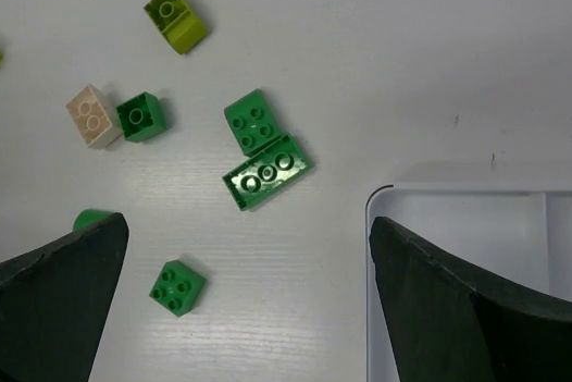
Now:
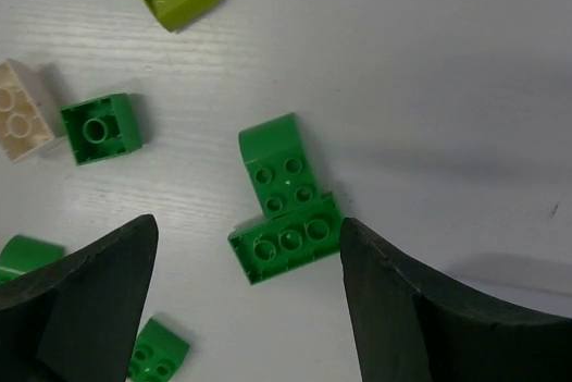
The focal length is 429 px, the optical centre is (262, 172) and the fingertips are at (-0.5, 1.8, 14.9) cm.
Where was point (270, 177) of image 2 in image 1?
[242, 123]
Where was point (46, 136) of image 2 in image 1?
[108, 127]
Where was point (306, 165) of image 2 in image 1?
[265, 113]
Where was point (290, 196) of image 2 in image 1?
[257, 134]
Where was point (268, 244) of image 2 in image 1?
[250, 179]
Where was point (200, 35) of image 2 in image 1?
[199, 55]
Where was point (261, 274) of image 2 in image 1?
[248, 202]
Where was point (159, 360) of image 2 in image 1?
[179, 280]
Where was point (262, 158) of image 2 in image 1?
[236, 112]
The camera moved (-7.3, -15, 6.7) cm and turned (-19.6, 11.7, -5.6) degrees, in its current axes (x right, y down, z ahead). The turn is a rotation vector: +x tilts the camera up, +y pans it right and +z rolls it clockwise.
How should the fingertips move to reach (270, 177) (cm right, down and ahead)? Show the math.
Same point in image 1: (242, 123)
Lens distortion: small
With the camera's turn undone = (242, 123) rotated by (19.6, -11.7, 5.6) degrees = (158, -50)
Disparity in y = -50 − 177 = -227 px
Pixels from centre = -50 − 172 = -222 px
Depth = (focal length × move down − pixels from centre × move ahead) / disparity = (429 × (-15) − (-222) × 6.7) / (-227) = (-6435 − (-1487.4)) / (-227) = -4947.6 / (-227) = 21.8 cm
Right of the camera = (x − centre x) × depth / focal length = (270 − 262) × 21.8 / 429 = 0.4 cm
Down from the camera = (y − centre y) × depth / focal length = (177 − 172) × 21.8 / 429 = 0.3 cm
From the fingertips = (right, down, depth) − fingertips = (0.4, 0.3, 21.8) − (-0.5, 1.8, 14.9) = (0.9, -1.5, 6.9) cm
Between the fingers? no
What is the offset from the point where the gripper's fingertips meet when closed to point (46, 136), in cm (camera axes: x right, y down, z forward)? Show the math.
Same point in image 1: (108, 127)
Lens distortion: small
With the camera's turn undone = (108, 127) rotated by (19.6, -11.7, 5.6) degrees = (-12, -73)
Disparity in y = -73 − 136 = -209 px
Pixels from centre = -73 − 172 = -245 px
Depth = (focal length × move down − pixels from centre × move ahead) / disparity = (429 × (-15) − (-245) × 6.7) / (-209) = (-6435 − (-1641.5)) / (-209) = -4793.5 / (-209) = 22.9 cm
Right of the camera = (x − centre x) × depth / focal length = (46 − 262) × 22.9 / 429 = -11.5 cm
Down from the camera = (y − centre y) × depth / focal length = (136 − 172) × 22.9 / 429 = -1.9 cm
From the fingertips = (right, down, depth) − fingertips = (-11.5, -1.9, 22.9) − (-0.5, 1.8, 14.9) = (-11.0, -3.7, 8.0) cm
Between the fingers? no
